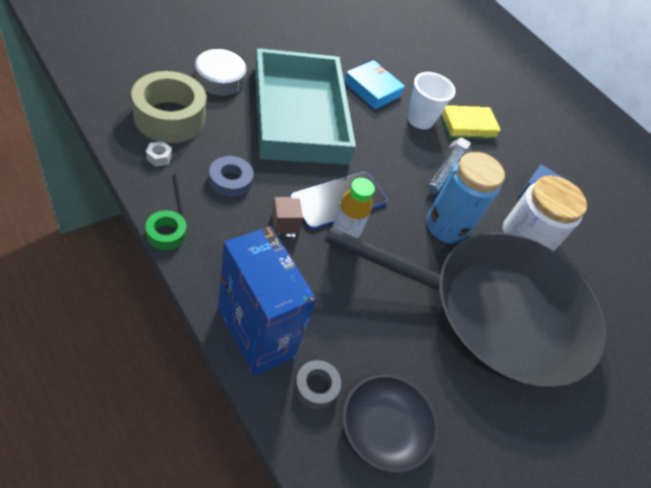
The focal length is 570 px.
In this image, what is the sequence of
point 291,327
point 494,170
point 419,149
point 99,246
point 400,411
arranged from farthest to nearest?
point 99,246, point 419,149, point 494,170, point 400,411, point 291,327

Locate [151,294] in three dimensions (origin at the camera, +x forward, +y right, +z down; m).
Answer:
(1.645, -0.504, 0.145)

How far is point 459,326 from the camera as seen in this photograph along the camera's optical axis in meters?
0.787

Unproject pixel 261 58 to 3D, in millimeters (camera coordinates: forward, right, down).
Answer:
(981, -109, -320)

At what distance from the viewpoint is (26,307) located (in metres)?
1.549

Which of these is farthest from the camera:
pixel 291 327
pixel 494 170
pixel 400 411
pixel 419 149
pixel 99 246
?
pixel 99 246

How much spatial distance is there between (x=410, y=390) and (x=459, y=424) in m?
0.075

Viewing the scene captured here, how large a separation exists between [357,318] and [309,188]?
0.738ft

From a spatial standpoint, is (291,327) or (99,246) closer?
(291,327)

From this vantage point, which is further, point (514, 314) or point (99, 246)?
point (99, 246)

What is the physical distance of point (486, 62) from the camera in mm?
1187

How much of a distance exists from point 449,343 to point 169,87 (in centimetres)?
58.4

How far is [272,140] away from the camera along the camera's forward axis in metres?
0.871

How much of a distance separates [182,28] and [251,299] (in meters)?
0.668

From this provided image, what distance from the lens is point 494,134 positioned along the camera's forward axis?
103.3cm

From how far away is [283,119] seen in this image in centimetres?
96.0

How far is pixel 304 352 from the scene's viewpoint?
72.3cm

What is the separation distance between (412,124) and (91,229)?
1134mm

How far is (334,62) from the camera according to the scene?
3.367 feet

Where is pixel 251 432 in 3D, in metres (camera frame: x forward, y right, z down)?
(0.652, -0.084, 0.216)

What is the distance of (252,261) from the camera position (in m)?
0.610

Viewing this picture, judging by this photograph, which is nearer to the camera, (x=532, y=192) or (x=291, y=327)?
(x=291, y=327)

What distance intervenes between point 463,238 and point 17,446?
3.811 ft
